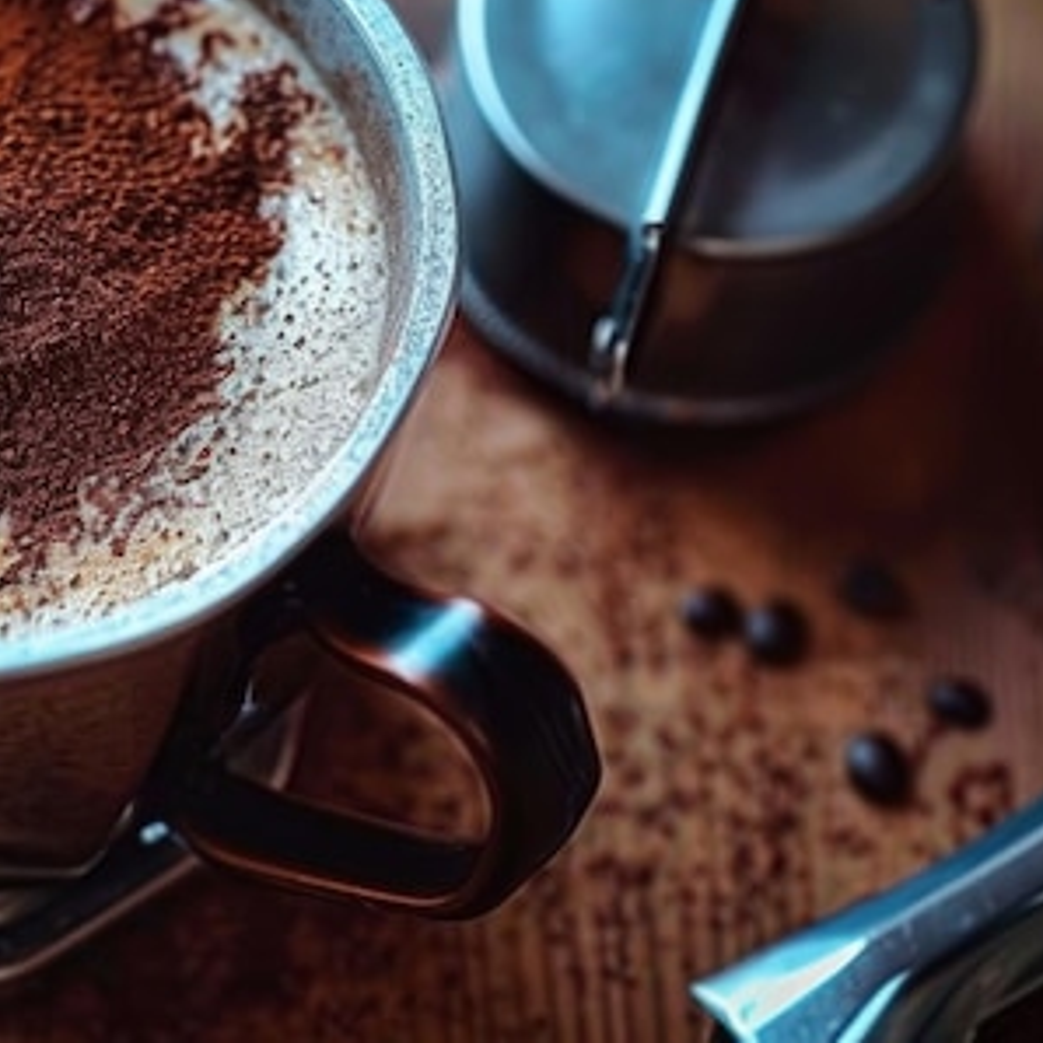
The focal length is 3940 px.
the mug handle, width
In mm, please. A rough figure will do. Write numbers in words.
Thirty-two millimetres.

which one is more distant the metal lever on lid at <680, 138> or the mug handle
The metal lever on lid.

